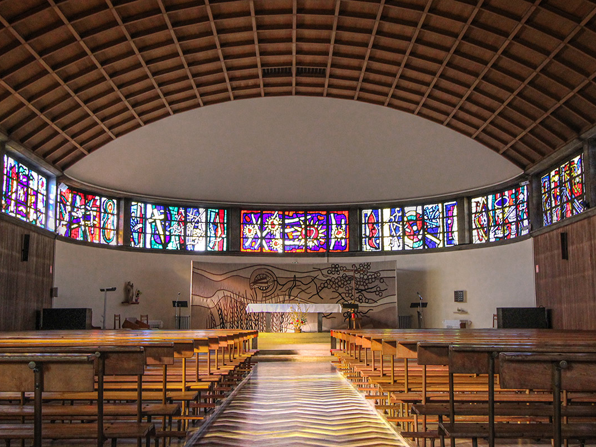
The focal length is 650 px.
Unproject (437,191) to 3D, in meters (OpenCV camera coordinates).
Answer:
(4.75, -1.08, 22.16)

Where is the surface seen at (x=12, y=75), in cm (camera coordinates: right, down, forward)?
(-591, -306, 1331)

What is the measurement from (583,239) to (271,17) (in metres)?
8.93

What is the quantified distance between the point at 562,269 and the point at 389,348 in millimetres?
12610

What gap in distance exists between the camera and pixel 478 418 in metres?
4.84

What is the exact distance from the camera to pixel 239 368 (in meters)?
9.43

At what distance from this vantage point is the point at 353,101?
746 inches

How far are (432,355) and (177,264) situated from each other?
19311 mm

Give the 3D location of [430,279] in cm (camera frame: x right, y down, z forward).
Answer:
(460, 193, 2255)

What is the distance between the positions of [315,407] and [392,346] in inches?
49.0

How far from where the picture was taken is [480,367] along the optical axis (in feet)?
11.0

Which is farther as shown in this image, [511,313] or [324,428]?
[511,313]

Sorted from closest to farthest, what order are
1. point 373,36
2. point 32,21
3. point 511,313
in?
1. point 32,21
2. point 373,36
3. point 511,313

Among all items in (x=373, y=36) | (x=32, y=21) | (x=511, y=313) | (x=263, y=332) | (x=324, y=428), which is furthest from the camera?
(x=263, y=332)

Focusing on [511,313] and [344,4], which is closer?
[344,4]

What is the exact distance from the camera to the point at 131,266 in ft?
70.2

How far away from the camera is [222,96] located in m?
17.6

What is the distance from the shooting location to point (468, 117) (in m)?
17.3

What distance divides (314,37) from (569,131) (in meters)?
6.47

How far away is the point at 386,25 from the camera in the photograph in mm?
14068

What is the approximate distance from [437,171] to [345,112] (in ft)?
12.8

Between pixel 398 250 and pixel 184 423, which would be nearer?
pixel 184 423

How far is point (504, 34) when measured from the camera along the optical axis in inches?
520
